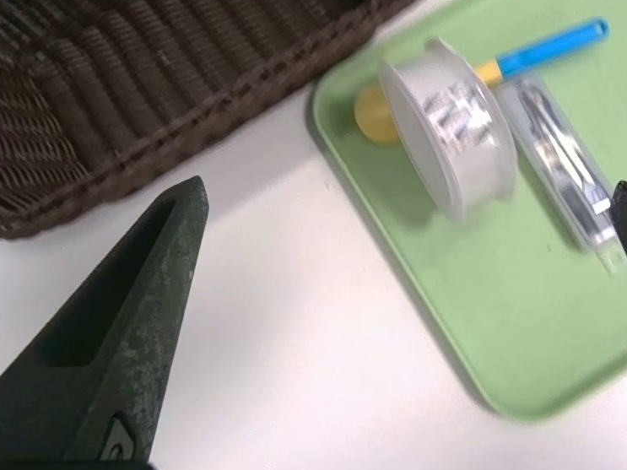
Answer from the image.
The z-distance from the camera to the surface at (50, 365) is 0.078 meters.
In this image, the depth of the surface at (310, 282) is roughly 0.368 meters.
Of the surface at (120, 223) and the surface at (527, 148), the lower depth value goes to the surface at (527, 148).
As far as I can tell, the surface at (262, 145) is 0.389 meters from the camera.
The distance between the camera and the surface at (241, 413) comes out to 0.364 meters.
